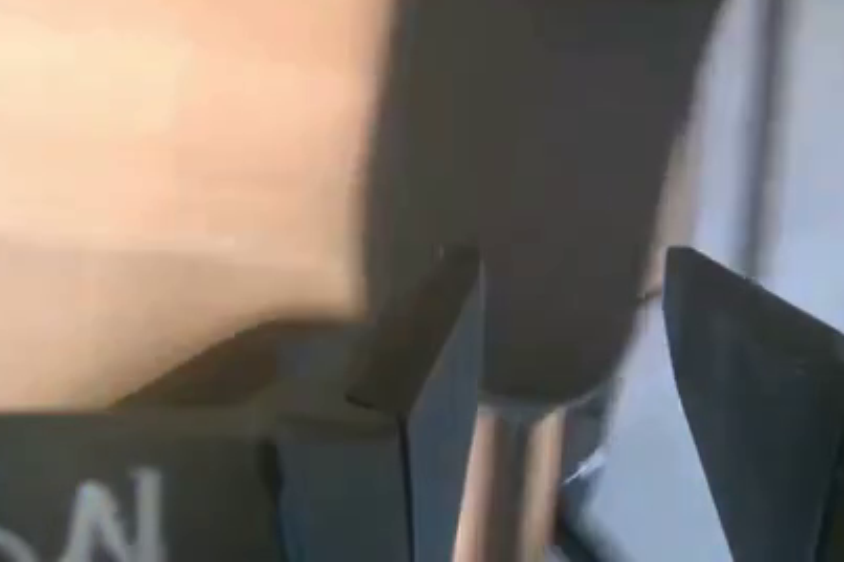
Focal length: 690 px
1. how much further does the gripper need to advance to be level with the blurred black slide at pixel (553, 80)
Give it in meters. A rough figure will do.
0.12 m
